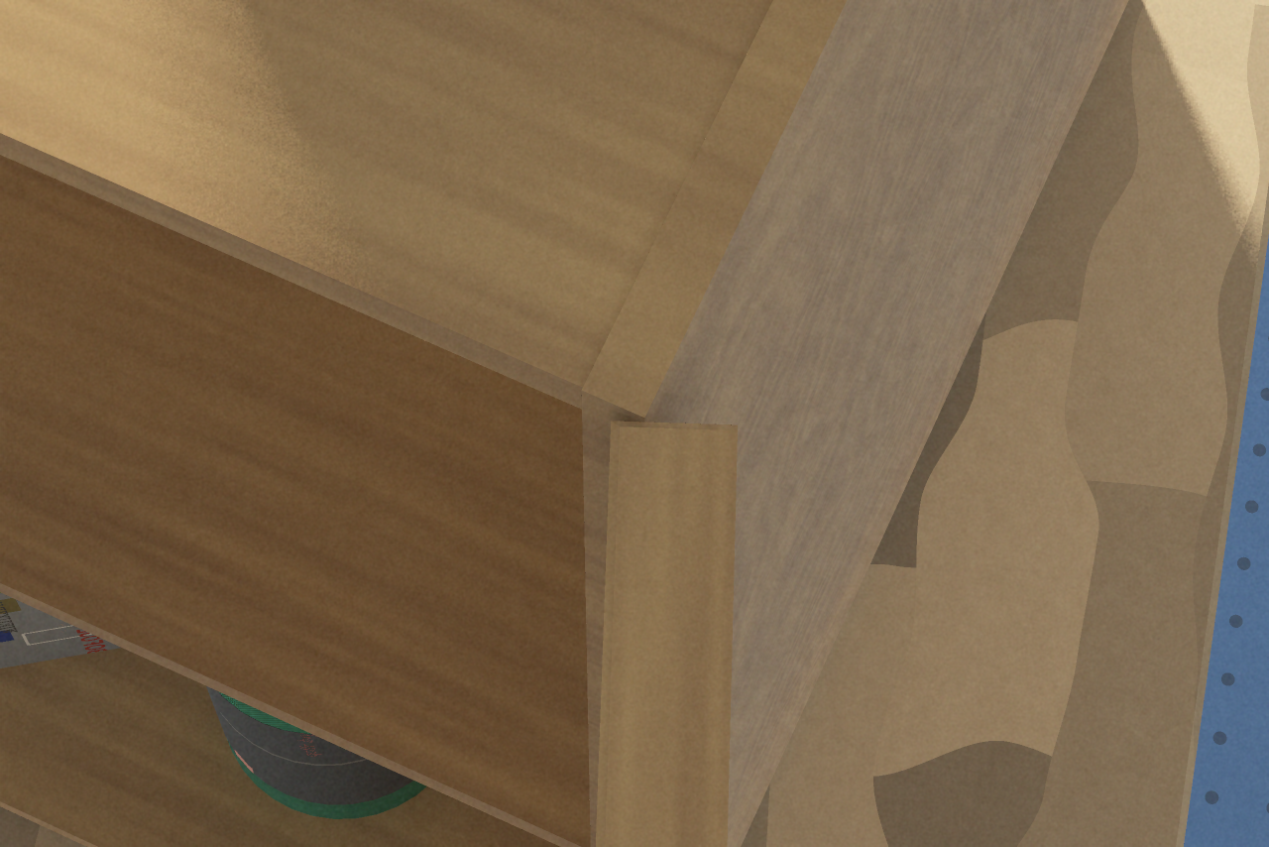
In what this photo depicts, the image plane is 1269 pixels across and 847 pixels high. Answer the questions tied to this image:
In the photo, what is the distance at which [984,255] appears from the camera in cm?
85.5

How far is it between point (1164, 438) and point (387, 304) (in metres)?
0.531

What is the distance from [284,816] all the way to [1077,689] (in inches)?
7.47

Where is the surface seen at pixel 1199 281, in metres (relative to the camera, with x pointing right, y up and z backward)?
(0.139, 0.035, -0.950)

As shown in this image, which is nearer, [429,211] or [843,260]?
[429,211]

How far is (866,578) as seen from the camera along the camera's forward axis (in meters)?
0.925

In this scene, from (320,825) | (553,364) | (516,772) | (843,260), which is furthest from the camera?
(320,825)

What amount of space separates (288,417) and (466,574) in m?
0.043

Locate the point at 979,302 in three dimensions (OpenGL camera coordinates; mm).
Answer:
(81, 28, -904)

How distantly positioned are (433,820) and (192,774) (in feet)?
0.188

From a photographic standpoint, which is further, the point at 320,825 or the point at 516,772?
the point at 320,825

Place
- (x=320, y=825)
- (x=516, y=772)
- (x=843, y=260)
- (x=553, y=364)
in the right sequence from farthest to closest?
(x=320, y=825)
(x=516, y=772)
(x=843, y=260)
(x=553, y=364)

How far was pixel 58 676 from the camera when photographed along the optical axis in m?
0.907

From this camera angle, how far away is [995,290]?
947 mm

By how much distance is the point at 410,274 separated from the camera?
43.0 centimetres

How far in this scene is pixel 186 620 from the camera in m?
0.665

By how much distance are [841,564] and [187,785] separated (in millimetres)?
173

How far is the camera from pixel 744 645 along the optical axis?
2.216 feet

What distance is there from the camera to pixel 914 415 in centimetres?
85.3

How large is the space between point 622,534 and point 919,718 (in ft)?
1.646

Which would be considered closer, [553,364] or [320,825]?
[553,364]

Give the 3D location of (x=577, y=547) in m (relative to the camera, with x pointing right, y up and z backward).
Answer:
(-0.010, -0.022, -0.669)

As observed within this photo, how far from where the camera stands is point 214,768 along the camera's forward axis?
2.954ft
